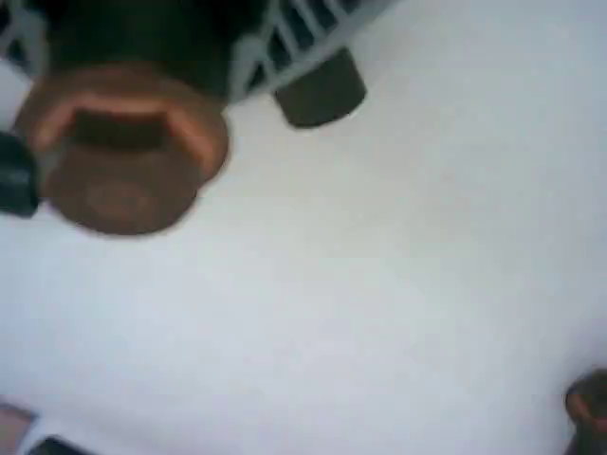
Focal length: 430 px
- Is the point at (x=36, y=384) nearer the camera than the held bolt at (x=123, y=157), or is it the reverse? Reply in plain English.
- The held bolt at (x=123, y=157), by the look of it.
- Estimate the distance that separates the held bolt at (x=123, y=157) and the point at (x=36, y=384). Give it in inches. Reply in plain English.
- Roughly 7.4in.
